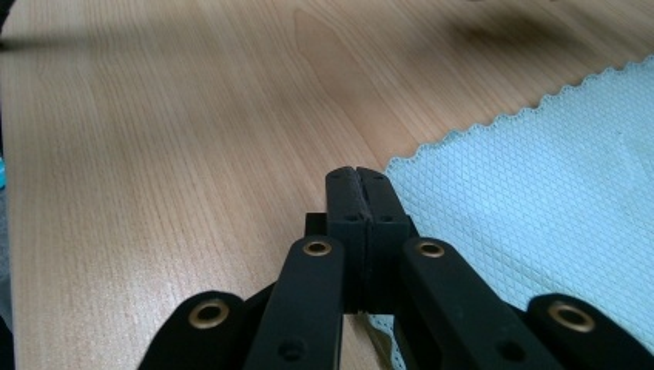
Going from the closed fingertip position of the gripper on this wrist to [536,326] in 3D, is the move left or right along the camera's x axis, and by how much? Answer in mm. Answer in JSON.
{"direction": "right", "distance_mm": 27}

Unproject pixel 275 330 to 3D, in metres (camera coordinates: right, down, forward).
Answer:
(-0.008, 0.023, 0.052)

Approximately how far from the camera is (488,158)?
0.464ft

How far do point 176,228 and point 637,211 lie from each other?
0.587ft

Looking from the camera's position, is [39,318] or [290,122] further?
[290,122]

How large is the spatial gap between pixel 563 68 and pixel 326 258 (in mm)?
179

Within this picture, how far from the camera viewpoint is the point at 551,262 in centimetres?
11.9

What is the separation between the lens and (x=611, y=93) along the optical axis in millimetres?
167

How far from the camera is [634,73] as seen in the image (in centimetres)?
17.6

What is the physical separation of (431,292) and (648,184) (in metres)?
0.14

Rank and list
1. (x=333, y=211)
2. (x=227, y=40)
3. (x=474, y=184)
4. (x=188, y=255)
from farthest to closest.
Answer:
1. (x=227, y=40)
2. (x=474, y=184)
3. (x=188, y=255)
4. (x=333, y=211)

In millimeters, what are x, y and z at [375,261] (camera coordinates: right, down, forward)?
(12, 18, 81)

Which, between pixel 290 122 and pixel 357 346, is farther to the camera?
pixel 290 122

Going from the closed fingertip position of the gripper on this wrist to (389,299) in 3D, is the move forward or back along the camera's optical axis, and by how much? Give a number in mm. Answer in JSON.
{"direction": "back", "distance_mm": 30}

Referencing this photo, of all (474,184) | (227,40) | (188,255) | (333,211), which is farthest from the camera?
(227,40)

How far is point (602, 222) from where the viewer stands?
0.13 m

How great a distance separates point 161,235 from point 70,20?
0.424 feet

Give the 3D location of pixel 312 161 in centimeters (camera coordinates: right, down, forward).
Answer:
(-0.5, -1.0, 13.5)

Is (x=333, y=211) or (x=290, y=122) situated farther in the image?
(x=290, y=122)

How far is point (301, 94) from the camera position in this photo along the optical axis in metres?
0.15

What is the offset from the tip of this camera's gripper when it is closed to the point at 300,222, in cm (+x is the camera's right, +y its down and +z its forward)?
(-1.8, 0.5, 0.9)

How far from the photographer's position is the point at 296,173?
0.13 meters

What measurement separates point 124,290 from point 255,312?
67 mm

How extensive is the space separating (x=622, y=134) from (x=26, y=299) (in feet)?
0.80

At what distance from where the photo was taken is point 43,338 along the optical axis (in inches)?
3.87

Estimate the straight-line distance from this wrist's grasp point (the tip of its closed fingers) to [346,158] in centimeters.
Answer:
3.1

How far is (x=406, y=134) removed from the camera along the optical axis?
14.5 centimetres
